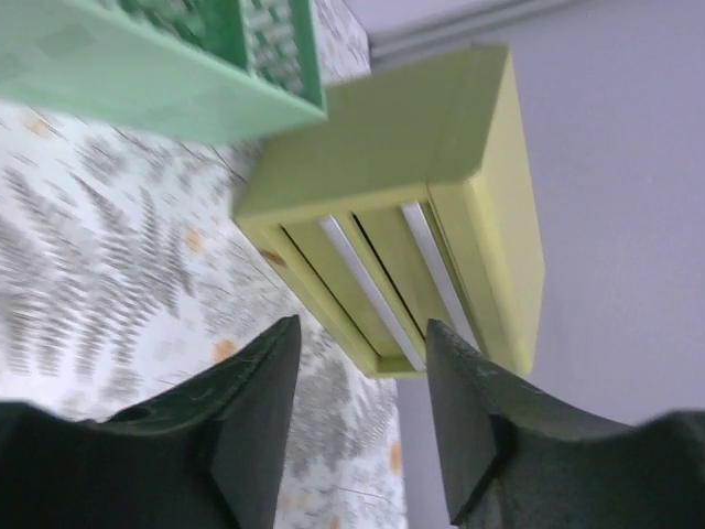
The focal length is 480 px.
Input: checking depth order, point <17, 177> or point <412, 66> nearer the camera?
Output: point <17, 177>
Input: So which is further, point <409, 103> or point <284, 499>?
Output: point <409, 103>
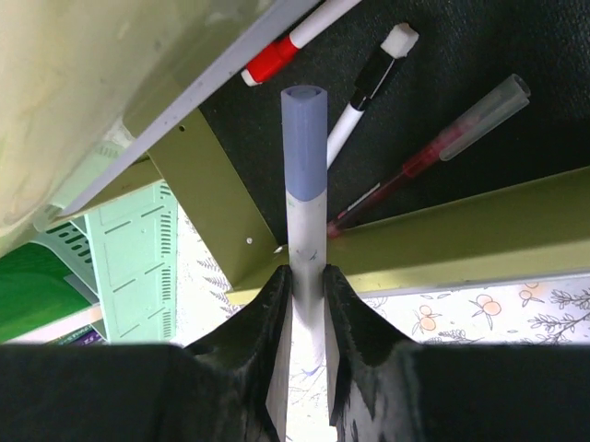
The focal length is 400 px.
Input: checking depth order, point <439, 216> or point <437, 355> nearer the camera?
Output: point <437, 355>
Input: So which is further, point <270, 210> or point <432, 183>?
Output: point <270, 210>
